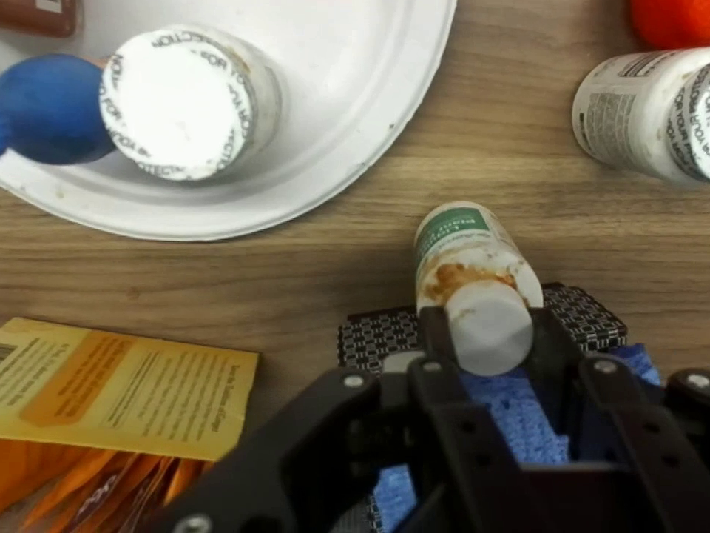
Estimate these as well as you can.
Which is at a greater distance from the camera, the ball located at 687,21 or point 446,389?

the ball located at 687,21

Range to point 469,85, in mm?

~231 mm

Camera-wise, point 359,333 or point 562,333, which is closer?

point 562,333

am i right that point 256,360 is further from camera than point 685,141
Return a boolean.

true

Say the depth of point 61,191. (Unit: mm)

~220 mm

